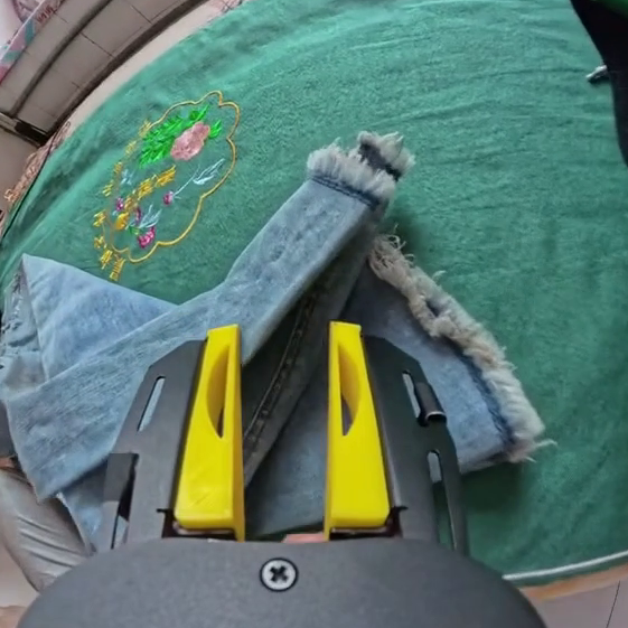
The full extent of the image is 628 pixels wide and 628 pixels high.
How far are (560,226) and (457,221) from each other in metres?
0.104

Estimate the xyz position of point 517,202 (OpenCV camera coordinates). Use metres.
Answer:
(0.203, -0.113, 0.274)

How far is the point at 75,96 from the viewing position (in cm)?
146.9

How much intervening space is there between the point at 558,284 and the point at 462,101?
243mm

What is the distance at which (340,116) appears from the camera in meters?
0.382

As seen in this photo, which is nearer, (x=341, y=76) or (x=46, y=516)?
(x=341, y=76)

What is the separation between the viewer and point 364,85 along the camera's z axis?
1.245ft

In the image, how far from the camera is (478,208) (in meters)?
0.289

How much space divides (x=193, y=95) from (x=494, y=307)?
2.203 feet

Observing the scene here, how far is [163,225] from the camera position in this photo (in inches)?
19.04

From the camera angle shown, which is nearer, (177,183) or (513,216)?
(513,216)

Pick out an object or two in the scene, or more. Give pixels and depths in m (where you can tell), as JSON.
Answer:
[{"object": "green cloth", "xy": [478, 82], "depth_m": 0.315}, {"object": "blue jeans", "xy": [219, 317]}]

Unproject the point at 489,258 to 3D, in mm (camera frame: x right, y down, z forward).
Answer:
(165, -54, 275)

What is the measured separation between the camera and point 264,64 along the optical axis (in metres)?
0.479

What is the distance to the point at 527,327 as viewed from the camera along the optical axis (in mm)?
247

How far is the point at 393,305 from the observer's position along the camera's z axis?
277 millimetres

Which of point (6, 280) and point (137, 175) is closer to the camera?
point (137, 175)

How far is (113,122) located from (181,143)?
0.413 metres
